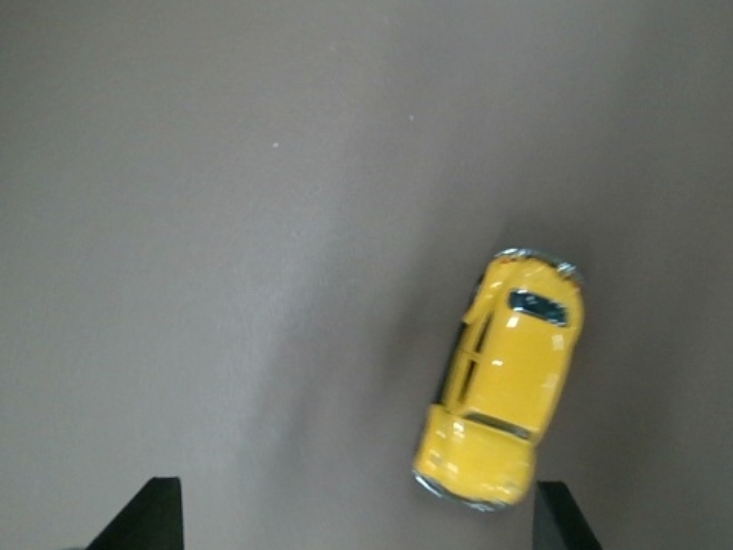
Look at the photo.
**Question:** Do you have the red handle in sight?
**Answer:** No.

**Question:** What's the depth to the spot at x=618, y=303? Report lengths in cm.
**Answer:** Looks like 26.7 cm.

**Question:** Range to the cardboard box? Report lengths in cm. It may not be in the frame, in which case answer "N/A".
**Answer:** N/A

